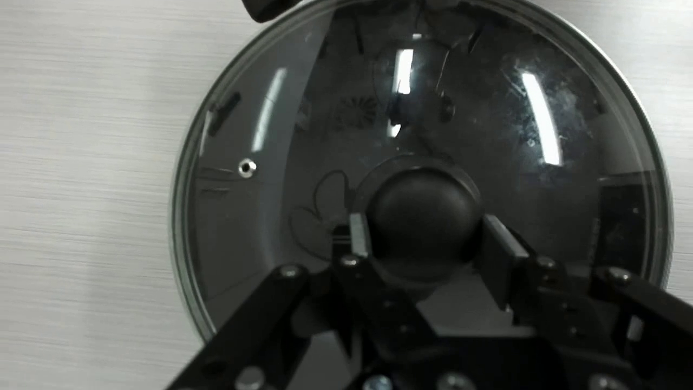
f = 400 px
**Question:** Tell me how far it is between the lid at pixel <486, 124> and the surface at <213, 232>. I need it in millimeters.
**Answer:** ~164 mm

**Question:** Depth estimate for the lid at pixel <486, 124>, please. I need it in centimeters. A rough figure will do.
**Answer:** ~21 cm

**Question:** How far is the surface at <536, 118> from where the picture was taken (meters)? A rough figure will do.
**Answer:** ~0.21 m

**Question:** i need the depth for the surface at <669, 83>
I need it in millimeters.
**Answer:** ~313 mm

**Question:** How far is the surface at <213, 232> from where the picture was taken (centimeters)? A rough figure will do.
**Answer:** ~23 cm

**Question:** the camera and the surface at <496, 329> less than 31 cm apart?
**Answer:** yes

